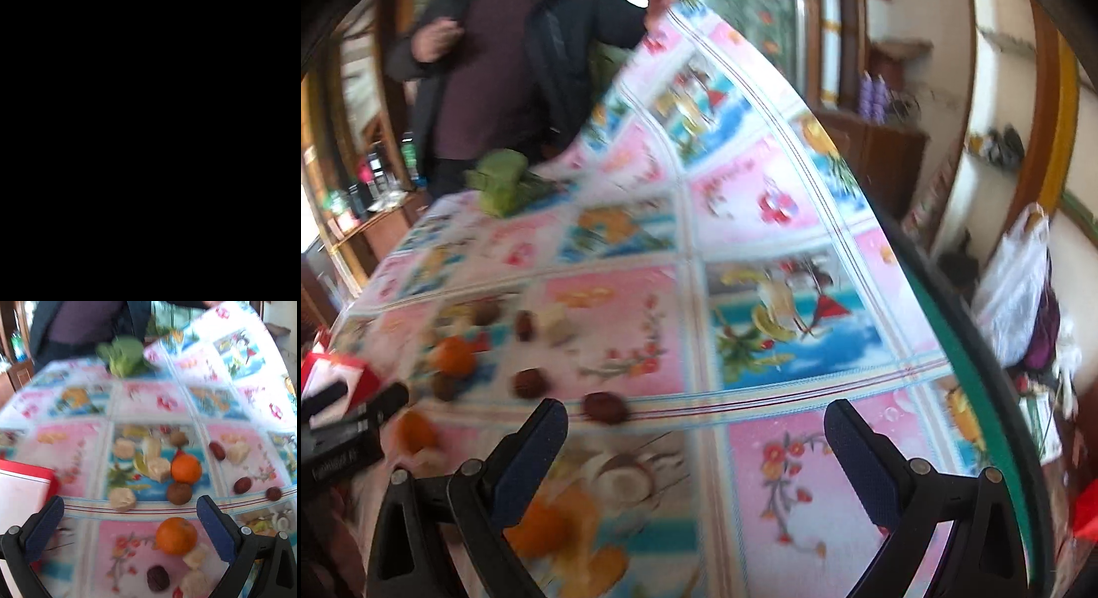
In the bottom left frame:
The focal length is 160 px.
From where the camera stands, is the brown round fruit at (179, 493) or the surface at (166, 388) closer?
the brown round fruit at (179, 493)
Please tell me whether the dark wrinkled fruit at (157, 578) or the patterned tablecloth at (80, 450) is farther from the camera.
the patterned tablecloth
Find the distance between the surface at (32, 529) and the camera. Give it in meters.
0.056 m
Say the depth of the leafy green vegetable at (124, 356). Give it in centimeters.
31.8 cm
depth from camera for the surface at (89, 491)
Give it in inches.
6.2 in
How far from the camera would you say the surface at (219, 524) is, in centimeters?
7.4 cm
